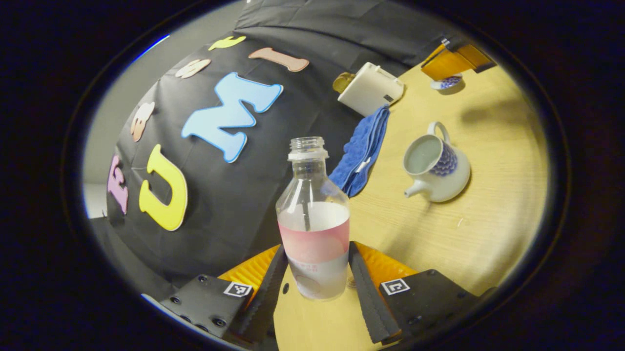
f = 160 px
> How far is the spot at pixel <300, 245> from the spot at pixel <260, 236>? Use centimetres.
About 44.3 centimeters apart.
> Does the camera see the spot at pixel <300, 245> at a greater distance than the spot at pixel <251, 185>?
No.
> Need depth of the spot at pixel <295, 91> from the camera. Use centimetres.
48.0 centimeters or so.
> For this image, determine the depth of the spot at pixel <260, 236>. Use centimetres.
Approximately 47.3 centimeters.
